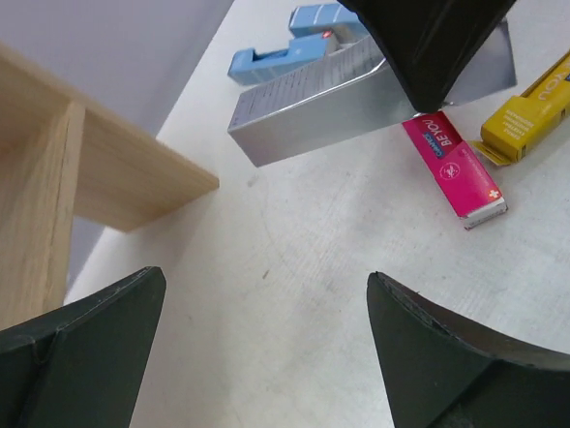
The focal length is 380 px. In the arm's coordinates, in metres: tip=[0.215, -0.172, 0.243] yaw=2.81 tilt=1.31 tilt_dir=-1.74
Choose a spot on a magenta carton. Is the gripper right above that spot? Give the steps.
Magenta carton: at (475, 198)
Spot straight below the gripper: (410, 342)
Error right in the image ≈ 0.074 m
Error up in the image ≈ 0.105 m
Image right, in the arm's axes = (cos(yaw), sin(yaw)) = (cos(2.81), sin(2.81)) = (-0.946, 0.326)
Image up, in the arm's axes = (-sin(yaw), cos(yaw)) = (-0.326, -0.946)
Move = error right * image right + error up * image up = 0.074 * (-0.946, 0.326) + 0.105 * (-0.326, -0.946) = (-0.104, -0.075) m
Target = tip + move = (0.215, -0.172) + (-0.104, -0.075) = (0.111, -0.247) m
Length of the move = sqrt((-0.104)^2 + (-0.075)^2) = 0.128 m
Lined up (within 0.02 m)? 0.128 >= 0.02, so no
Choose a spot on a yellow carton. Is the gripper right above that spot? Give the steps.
Yellow carton: at (528, 116)
Spot straight below the gripper: (410, 342)
Error right in the image ≈ 0.123 m
Error up in the image ≈ 0.165 m
Image right, in the arm's axes = (cos(yaw), sin(yaw)) = (cos(2.81), sin(2.81)) = (-0.946, 0.326)
Image up, in the arm's axes = (-sin(yaw), cos(yaw)) = (-0.326, -0.946)
Move = error right * image right + error up * image up = 0.123 * (-0.946, 0.326) + 0.165 * (-0.326, -0.946) = (-0.170, -0.116) m
Target = tip + move = (0.215, -0.172) + (-0.170, -0.116) = (0.045, -0.288) m
Length of the move = sqrt((-0.170)^2 + (-0.116)^2) = 0.206 m
Lined up (within 0.02 m)? 0.206 >= 0.02, so no
